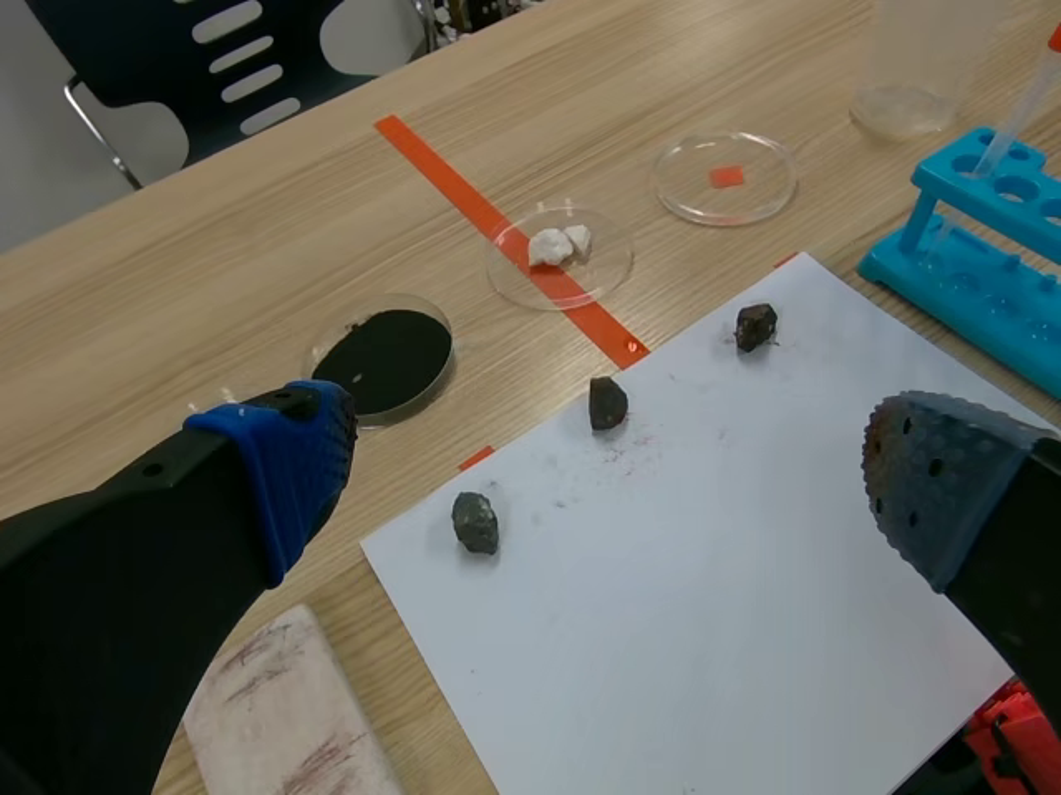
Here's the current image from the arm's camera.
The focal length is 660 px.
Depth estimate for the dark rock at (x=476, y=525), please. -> 11.4 inches
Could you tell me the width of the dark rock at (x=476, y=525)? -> 0.8 inches
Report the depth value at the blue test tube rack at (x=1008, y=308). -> 12.7 inches
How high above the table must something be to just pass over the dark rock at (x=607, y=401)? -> 0.8 inches
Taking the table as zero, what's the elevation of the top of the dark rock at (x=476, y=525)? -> 0.8 inches
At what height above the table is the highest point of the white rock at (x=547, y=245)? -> 0.6 inches
